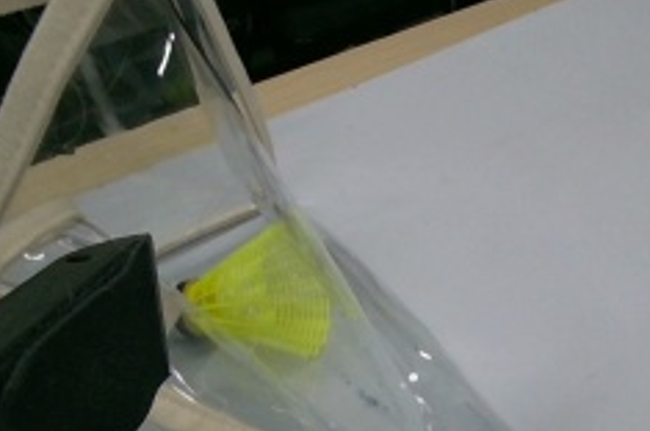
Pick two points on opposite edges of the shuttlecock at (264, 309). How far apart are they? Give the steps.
True size: about 5.7 cm
Edge pixels: (227, 258), (300, 359)
Size in pixels = sqrt((300 - 227)^2 + (359 - 258)^2) = 125 px
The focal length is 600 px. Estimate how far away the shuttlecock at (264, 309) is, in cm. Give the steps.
Depth = focal length * true size / size in pixels = 600 * 5.7 / 125 = 27.4 cm
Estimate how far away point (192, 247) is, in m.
0.341
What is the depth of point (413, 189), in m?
0.375
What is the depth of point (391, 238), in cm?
34.2
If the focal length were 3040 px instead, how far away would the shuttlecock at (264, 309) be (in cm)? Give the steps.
Depth = focal length * true size / size in pixels = 3040 * 5.7 / 125 = 138.6 cm
